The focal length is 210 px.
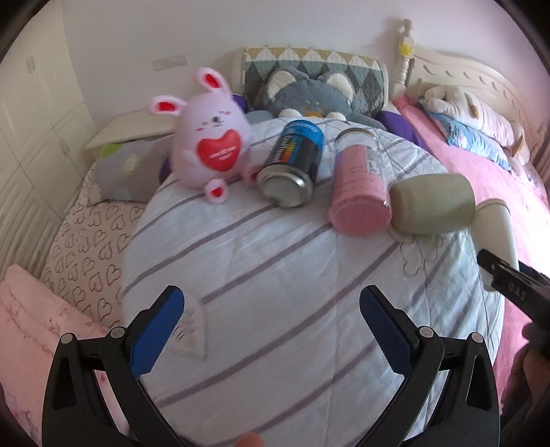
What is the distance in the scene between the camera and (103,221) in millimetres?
799

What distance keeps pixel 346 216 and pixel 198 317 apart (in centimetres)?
17.4

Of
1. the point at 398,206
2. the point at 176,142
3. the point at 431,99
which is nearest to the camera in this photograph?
the point at 398,206

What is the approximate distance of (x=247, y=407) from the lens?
12.7 cm

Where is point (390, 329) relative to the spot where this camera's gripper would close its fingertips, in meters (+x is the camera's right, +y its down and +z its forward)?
(0.052, 0.010, -0.057)

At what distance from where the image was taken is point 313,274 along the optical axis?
20.0 cm

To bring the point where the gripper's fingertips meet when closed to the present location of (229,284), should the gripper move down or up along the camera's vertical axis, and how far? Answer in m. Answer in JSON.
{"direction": "down", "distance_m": 0.021}

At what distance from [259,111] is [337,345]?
2.898ft

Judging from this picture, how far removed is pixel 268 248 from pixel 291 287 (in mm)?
48

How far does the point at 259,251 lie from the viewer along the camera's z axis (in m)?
0.217

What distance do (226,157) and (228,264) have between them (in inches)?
4.87

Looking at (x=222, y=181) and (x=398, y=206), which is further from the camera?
(x=222, y=181)

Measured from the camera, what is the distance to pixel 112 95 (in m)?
1.023

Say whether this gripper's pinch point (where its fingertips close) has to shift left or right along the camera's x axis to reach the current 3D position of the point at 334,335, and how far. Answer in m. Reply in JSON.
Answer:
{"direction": "right", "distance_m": 0.057}

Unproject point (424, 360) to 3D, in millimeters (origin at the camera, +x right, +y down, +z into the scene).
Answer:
(53, 47, 47)

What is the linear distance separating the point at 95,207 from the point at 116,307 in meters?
0.620

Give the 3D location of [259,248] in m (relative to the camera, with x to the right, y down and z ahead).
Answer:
(-0.012, 0.023, 0.218)

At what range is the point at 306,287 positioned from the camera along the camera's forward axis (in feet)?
0.630

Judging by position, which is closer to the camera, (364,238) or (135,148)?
(364,238)

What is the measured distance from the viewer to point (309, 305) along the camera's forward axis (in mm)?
182

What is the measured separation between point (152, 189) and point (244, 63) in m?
0.714

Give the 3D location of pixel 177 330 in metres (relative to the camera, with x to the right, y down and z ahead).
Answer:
(-0.086, 0.097, 0.166)

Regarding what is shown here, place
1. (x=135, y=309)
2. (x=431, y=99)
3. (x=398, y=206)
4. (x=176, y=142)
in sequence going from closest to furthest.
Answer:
(x=135, y=309) → (x=398, y=206) → (x=176, y=142) → (x=431, y=99)

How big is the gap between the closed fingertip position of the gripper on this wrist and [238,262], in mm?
84

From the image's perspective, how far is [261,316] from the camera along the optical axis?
176 millimetres

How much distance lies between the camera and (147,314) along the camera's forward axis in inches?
3.05
